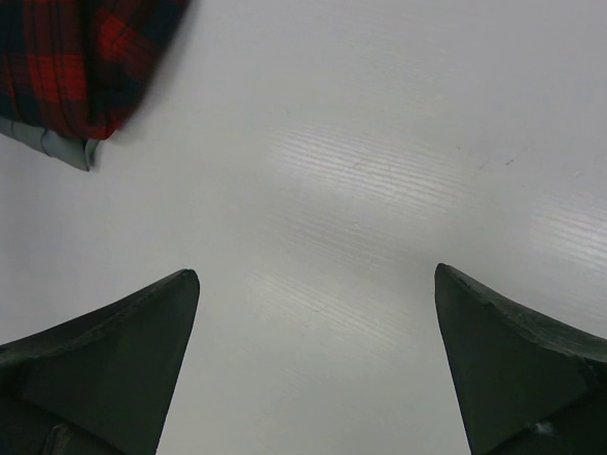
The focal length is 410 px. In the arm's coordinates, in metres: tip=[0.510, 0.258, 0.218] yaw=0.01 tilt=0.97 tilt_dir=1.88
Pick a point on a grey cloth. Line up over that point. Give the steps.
Grey cloth: at (75, 152)
Where the gripper would land: (409, 251)
Error right in the picture ≈ -0.335 m
Error up in the picture ≈ 0.099 m
Picture right, in the arm's axes = (cos(yaw), sin(yaw)) = (cos(0.01), sin(0.01)) = (1.000, 0.010)
Picture up, in the arm's axes = (-sin(yaw), cos(yaw)) = (-0.010, 1.000)
Move = error right × picture right + error up × picture up = -0.335 × (1.000, 0.010) + 0.099 × (-0.010, 1.000) = (-0.336, 0.096) m
Goal = tip + move = (0.510, 0.258) + (-0.336, 0.096) = (0.174, 0.354) m
Distance to move = √((-0.336)² + 0.096²) = 0.349 m
Lined up before the move (within 0.02 m)? 0.349 ≥ 0.02, so no
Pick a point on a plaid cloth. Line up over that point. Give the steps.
Plaid cloth: at (82, 36)
Where the gripper would land: (409, 251)
Error right in the picture ≈ -0.270 m
Error up in the picture ≈ 0.190 m
Picture right, in the arm's axes = (cos(yaw), sin(yaw)) = (cos(0.01), sin(0.01)) = (1.000, 0.010)
Picture up, in the arm's axes = (-sin(yaw), cos(yaw)) = (-0.010, 1.000)
Move = error right × picture right + error up × picture up = -0.270 × (1.000, 0.010) + 0.190 × (-0.010, 1.000) = (-0.272, 0.187) m
Goal = tip + move = (0.510, 0.258) + (-0.272, 0.187) = (0.238, 0.445) m
Distance to move = √((-0.272)² + 0.187²) = 0.330 m
Lined up before the move (within 0.02 m)? 0.330 ≥ 0.02, so no
